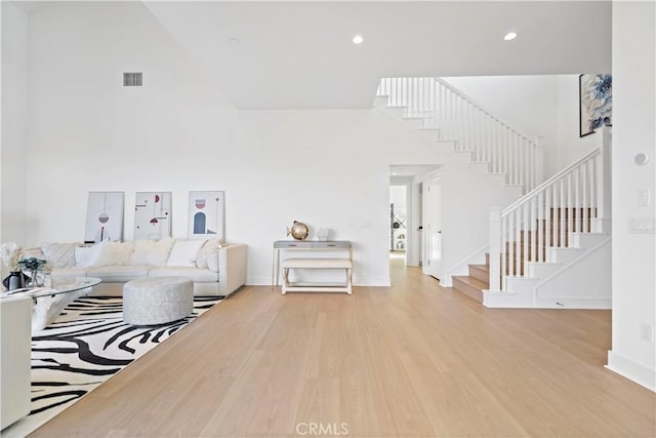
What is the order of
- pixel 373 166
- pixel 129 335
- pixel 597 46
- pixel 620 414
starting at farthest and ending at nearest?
pixel 373 166
pixel 597 46
pixel 129 335
pixel 620 414

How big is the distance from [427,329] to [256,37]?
339 centimetres

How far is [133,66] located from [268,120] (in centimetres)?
258

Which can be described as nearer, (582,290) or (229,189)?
(582,290)

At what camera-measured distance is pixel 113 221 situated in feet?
17.5

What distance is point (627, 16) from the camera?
2.12 meters

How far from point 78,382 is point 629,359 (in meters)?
3.61

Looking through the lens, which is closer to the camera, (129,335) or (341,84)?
(129,335)

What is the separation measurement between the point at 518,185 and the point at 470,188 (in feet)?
2.44

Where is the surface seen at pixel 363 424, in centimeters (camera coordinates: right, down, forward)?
(18, 104, 160)

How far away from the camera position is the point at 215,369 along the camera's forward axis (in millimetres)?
2203

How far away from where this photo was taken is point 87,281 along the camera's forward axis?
315 cm

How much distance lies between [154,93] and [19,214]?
307 cm

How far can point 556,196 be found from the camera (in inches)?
159

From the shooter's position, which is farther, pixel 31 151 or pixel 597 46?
pixel 31 151

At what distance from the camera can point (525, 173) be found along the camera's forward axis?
5258 mm

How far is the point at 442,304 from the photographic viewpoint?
4055 millimetres

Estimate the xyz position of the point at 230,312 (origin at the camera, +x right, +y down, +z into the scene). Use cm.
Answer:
(-113, 108, 366)

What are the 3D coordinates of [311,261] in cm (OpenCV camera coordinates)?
(-25, 62, 469)

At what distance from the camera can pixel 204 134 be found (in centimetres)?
538

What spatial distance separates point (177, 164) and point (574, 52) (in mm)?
5723

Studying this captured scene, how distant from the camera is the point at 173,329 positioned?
3.04 meters

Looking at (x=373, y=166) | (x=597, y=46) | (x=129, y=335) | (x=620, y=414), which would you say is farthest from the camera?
(x=373, y=166)
